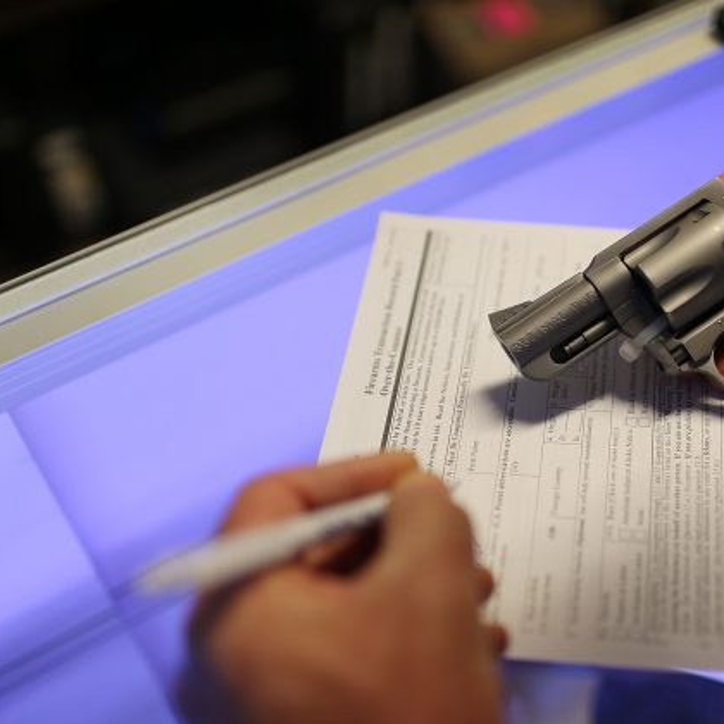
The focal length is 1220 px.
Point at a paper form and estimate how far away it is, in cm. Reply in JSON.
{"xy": [686, 499], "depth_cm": 44.7}
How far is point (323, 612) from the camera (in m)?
0.325
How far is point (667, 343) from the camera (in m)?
0.453
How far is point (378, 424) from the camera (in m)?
0.465
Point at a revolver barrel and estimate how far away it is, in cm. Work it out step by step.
Pixel: (554, 328)
Edge pixels: (505, 349), (605, 307)
Size in pixels = √((605 - 505)² + (349 - 307)²) = 108 px
Actual size ≈ 4.0 cm
Depth = focal length · actual size / size in pixels = 1220 · 4.0 / 108 = 45.2 cm
